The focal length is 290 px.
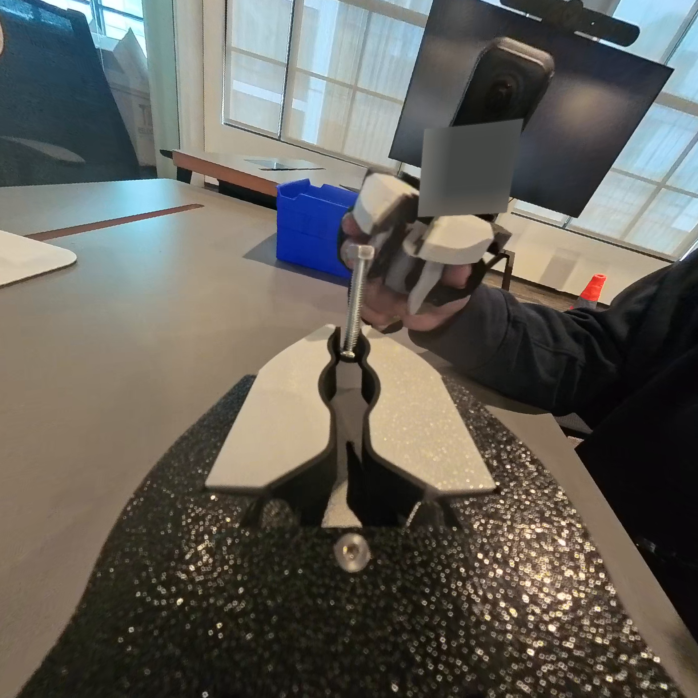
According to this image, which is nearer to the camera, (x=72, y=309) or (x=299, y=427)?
(x=299, y=427)

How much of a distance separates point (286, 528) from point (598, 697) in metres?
0.05

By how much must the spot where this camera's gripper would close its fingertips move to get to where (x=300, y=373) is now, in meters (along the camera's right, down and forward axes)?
(-0.016, 0.017, -0.047)

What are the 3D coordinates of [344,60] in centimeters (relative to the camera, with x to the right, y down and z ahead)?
(-5.3, -309.2, 313.9)

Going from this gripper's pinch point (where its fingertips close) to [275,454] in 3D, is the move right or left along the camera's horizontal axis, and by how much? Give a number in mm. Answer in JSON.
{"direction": "left", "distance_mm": 18}

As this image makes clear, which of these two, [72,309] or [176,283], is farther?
[176,283]

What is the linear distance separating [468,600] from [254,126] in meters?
4.57

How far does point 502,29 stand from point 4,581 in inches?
122.42

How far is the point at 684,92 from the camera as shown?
2848 millimetres

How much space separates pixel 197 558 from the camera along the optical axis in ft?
0.16

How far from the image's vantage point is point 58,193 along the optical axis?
1.496 feet

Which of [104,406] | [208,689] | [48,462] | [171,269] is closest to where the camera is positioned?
[208,689]

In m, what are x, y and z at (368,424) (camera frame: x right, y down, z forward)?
(0.005, 0.020, 0.079)

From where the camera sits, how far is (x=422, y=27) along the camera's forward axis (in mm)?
2921

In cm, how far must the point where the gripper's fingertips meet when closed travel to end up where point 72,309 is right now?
25.7

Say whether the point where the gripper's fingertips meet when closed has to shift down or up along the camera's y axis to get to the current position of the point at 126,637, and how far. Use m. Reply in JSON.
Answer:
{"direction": "down", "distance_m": 0.049}

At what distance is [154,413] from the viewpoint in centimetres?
18.8

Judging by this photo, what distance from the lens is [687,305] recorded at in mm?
250

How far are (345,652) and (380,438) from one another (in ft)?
0.13

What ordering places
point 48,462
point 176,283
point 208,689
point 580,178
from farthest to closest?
point 580,178, point 176,283, point 48,462, point 208,689

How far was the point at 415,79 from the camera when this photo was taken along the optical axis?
2093mm

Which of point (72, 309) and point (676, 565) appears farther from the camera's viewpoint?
point (72, 309)

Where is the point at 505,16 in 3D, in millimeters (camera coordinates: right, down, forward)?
(1032, -2194, 1930)

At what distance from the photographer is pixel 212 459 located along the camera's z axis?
0.07 m

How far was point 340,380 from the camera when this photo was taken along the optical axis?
0.26 m

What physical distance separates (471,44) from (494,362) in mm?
2785

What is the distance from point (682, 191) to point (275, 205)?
4817 mm
